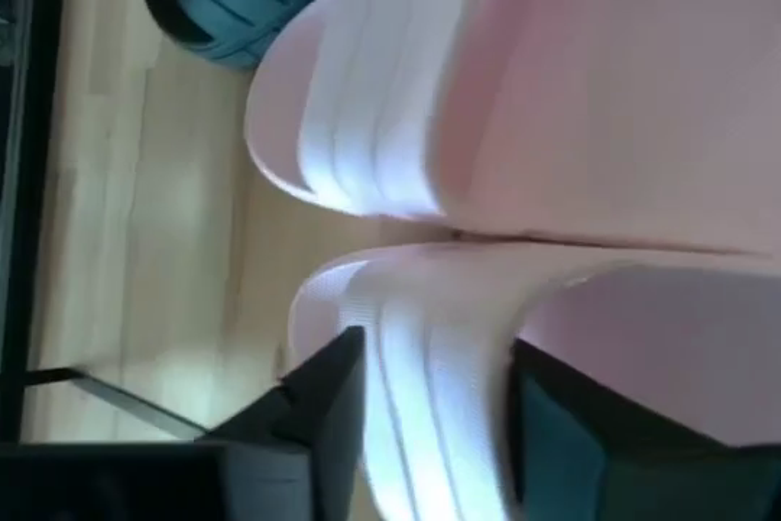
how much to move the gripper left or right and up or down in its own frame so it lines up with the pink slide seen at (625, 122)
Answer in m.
Go 0.065 m right and 0.048 m up.

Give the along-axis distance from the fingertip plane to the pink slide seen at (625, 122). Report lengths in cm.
That'd be 5.4 cm.

